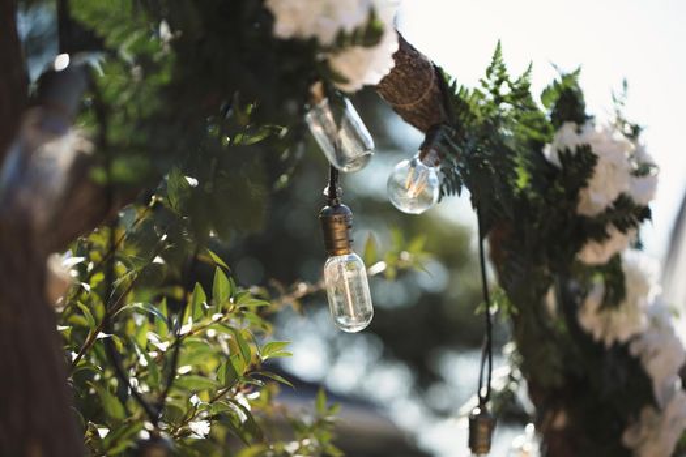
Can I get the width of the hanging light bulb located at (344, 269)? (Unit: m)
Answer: 0.05 m
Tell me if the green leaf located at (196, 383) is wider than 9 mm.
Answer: Yes
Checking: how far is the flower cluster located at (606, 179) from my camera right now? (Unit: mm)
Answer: 2045 mm
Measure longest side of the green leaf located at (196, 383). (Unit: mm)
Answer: 54 mm
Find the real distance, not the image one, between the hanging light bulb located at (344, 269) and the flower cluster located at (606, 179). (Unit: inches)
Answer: 18 in
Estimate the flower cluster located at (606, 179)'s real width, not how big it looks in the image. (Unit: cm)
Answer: 14 cm
